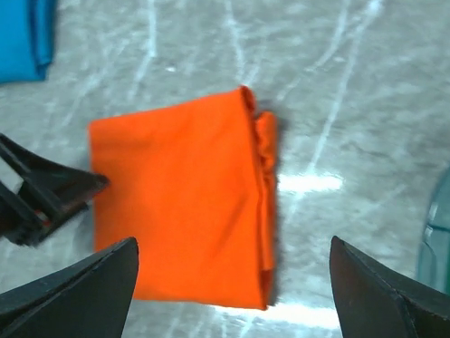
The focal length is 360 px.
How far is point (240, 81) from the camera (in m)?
0.385
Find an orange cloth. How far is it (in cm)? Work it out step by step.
Pixel: (187, 167)
Endpoints: (179, 300), (183, 104)
Size in pixels = sqrt((183 - 179)^2 + (300 - 104)^2) = 196 px
Actual size ≈ 21.1 cm
Depth = focal length * actual size / size in pixels = 360 * 21.1 / 196 = 38.8 cm
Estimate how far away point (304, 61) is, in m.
0.353
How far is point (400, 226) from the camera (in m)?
0.306
